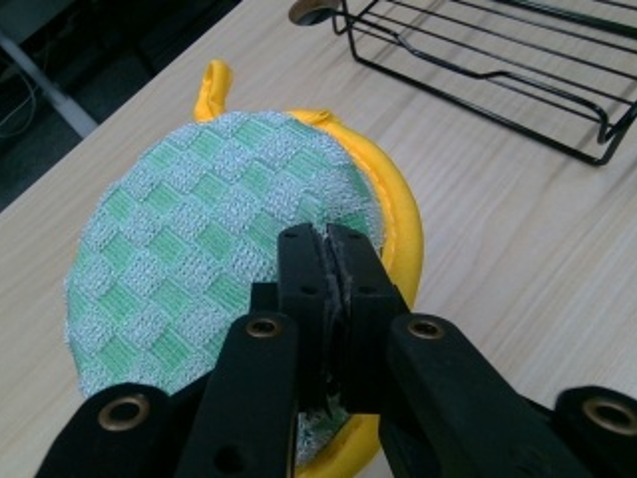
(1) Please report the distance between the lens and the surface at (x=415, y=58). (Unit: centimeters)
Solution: 34.7 cm
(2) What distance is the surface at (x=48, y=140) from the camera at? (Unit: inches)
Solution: 57.7 in
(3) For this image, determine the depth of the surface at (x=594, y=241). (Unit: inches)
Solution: 9.8 in
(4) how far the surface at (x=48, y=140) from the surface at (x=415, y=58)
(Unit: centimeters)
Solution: 154.3 cm
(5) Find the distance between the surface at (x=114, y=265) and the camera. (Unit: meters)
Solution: 0.127 m
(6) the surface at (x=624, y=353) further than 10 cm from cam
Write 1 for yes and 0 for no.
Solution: 1
